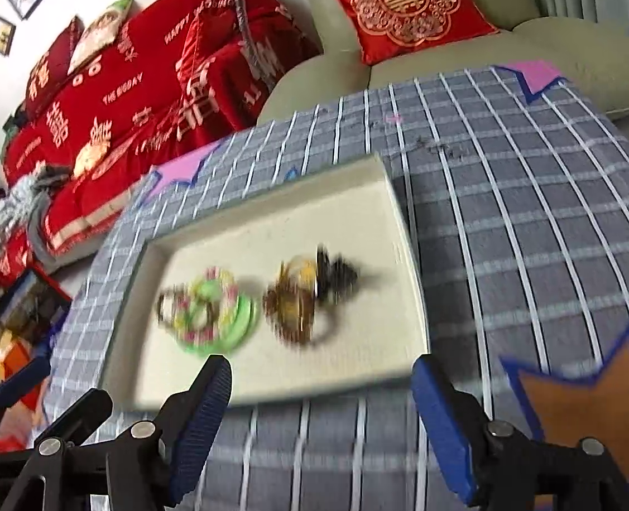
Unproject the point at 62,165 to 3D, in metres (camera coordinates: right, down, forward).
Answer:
(-1.484, -0.556, 1.580)

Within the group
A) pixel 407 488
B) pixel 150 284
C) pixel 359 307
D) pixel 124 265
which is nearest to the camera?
pixel 407 488

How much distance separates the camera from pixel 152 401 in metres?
0.263

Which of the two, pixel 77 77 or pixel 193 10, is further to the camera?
pixel 77 77

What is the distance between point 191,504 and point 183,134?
97.8cm

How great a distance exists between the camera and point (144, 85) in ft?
4.542

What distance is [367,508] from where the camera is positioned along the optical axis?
0.508 ft

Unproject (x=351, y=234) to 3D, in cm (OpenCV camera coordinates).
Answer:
(3.2, -1.9, 29.4)

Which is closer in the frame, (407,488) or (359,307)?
(407,488)

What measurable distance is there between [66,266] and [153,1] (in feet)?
5.332

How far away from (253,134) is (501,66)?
40.2 centimetres

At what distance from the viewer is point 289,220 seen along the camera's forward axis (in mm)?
338

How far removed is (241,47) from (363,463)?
1100 millimetres

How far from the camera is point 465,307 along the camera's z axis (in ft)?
0.695

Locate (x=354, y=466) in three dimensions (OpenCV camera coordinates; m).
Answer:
(0.023, 0.124, 0.175)

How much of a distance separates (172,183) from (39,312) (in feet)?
1.489

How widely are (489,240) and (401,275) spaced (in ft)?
0.244

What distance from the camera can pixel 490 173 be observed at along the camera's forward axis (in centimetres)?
27.7

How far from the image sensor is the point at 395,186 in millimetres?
313

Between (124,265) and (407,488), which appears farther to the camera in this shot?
(124,265)

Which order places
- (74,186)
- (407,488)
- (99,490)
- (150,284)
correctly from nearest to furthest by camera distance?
(99,490) < (407,488) < (150,284) < (74,186)

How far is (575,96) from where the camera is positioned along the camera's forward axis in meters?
0.294

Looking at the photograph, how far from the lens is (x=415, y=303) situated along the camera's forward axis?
0.206m
